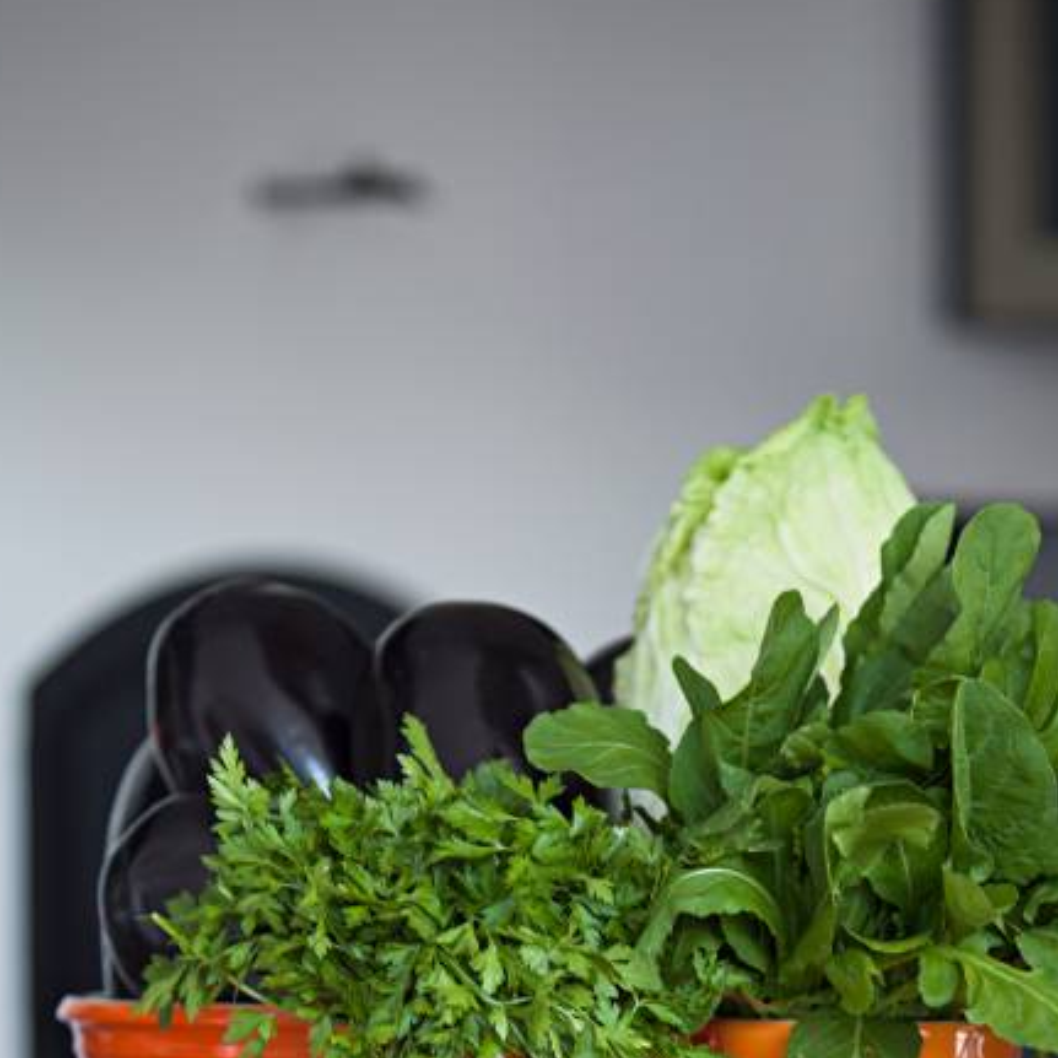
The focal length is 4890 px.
(1) Is the dark eggplant @ (472,681) more than 100 centimeters from where the picture was taken?
A) No
B) Yes
Solution: B
(2) Distance of the spot at pixel (504,806) from camera < 71 centimeters?
A) No
B) Yes
Solution: A
(3) distance from camera to the head of lettuce @ (762,548)?
A) 180 centimeters
B) 590 centimeters
C) 326 centimeters
Solution: A
(4) What is the direct line distance between the dark eggplant @ (472,681) and the head of lettuce @ (762,548)?
A) 6 centimeters
B) 12 centimeters
C) 24 centimeters
Solution: B
(5) I want to know how far the spot at pixel (408,1022) is from the camera.
A) 83 centimeters
B) 307 centimeters
C) 159 centimeters
Solution: C
